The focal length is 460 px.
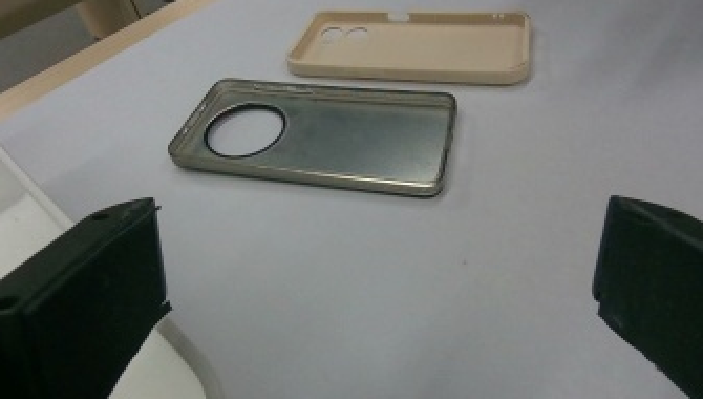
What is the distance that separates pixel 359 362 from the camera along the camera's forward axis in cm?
18.5

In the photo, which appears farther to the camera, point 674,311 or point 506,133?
point 506,133

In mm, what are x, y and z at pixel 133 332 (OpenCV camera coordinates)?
(-39, 24, 80)

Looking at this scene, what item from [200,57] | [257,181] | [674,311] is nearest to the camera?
[674,311]

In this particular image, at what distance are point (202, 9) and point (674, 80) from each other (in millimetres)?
397

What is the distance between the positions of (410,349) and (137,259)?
131 millimetres

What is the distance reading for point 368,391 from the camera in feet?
0.579

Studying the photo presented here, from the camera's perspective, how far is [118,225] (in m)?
0.077

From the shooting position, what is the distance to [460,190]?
24.0 centimetres

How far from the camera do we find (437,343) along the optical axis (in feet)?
0.611

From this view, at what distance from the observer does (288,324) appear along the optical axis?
199mm

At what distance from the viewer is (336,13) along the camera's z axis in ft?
1.229

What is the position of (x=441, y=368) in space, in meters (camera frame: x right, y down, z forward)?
(0.035, 0.065, 0.179)

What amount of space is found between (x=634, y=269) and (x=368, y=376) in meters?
0.121

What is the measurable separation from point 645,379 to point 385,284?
0.337ft

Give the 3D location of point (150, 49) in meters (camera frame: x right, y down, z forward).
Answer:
(-0.179, -0.133, 0.394)

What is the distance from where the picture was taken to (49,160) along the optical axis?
0.301 m

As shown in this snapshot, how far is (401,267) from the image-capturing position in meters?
0.212

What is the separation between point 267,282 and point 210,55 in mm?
236

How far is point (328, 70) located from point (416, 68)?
63mm

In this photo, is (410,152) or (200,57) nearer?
(410,152)

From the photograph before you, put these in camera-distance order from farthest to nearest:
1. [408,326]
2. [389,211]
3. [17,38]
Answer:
1. [17,38]
2. [389,211]
3. [408,326]

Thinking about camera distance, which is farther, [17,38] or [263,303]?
[17,38]
